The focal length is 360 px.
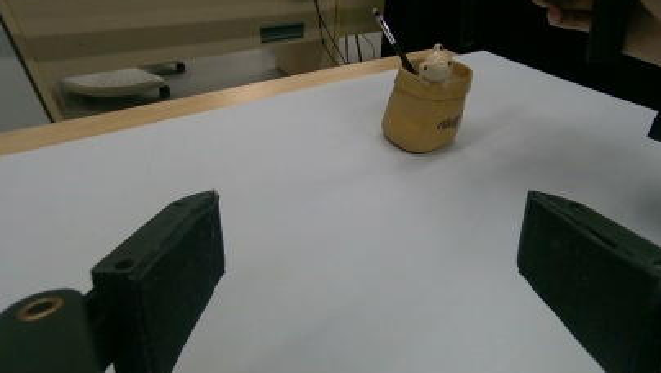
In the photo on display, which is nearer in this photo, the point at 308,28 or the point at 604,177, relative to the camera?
the point at 604,177

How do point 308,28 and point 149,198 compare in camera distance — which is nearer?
point 149,198

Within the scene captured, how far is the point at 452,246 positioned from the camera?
26.9cm

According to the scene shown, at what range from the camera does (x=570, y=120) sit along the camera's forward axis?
1.493ft

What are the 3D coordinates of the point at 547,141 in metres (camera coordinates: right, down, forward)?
(0.251, -0.052, 0.405)

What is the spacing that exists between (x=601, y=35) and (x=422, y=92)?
0.15 meters

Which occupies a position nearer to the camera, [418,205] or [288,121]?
[418,205]

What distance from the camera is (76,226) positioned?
0.27m

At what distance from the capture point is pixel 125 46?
1260 millimetres

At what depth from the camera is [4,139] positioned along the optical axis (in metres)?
0.39

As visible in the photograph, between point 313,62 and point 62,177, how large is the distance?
1.68 m

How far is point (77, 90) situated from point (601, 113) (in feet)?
6.40

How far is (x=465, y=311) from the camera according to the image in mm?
224

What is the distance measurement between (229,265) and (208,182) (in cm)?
10.0

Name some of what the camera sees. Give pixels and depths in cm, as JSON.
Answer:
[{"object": "cream animal figurine", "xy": [437, 64], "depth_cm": 31.0}]

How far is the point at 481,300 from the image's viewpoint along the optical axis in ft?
0.76

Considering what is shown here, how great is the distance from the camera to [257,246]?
26.0 cm

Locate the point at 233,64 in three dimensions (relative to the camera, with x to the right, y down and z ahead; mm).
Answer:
(-607, -761, 2222)
